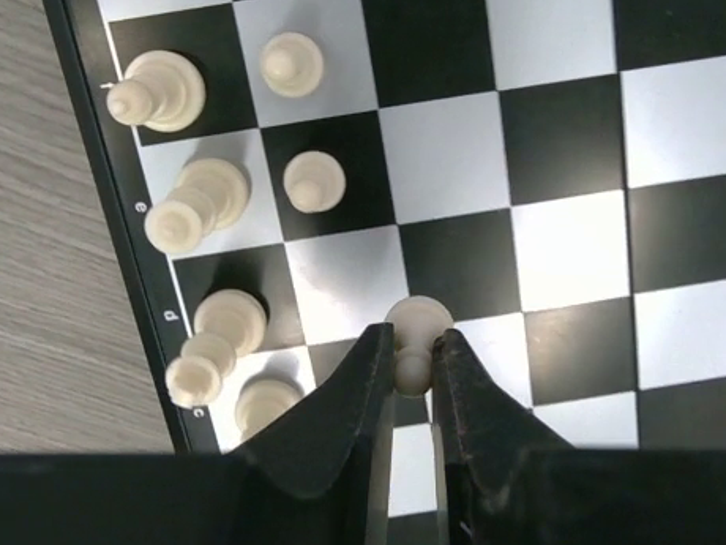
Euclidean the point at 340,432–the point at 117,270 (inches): 5.8
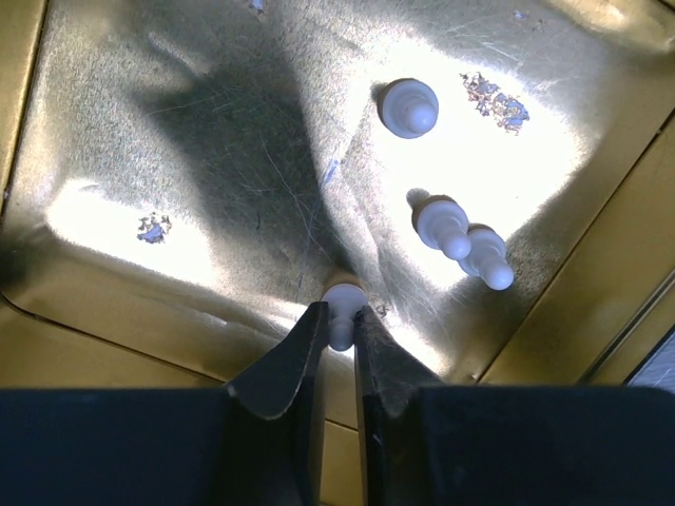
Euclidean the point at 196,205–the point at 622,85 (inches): 5.2
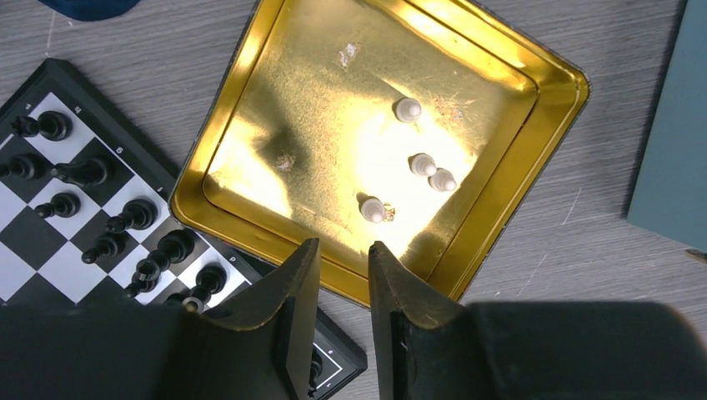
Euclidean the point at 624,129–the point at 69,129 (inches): 14.0
